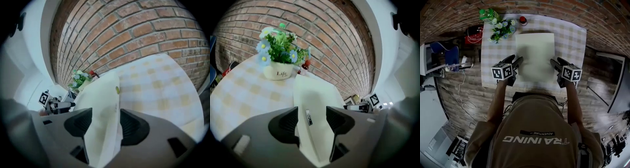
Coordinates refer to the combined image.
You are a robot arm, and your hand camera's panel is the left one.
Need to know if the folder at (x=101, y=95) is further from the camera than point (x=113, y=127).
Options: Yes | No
Yes
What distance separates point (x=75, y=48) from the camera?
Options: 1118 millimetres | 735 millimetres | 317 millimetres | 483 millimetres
317 millimetres
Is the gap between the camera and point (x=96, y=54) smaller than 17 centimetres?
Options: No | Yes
No
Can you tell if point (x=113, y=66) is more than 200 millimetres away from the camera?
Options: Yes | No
Yes
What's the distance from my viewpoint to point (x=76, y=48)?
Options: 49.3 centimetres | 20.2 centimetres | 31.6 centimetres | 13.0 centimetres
31.6 centimetres
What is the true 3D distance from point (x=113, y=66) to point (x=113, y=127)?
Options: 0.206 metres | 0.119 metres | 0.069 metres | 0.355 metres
0.355 metres
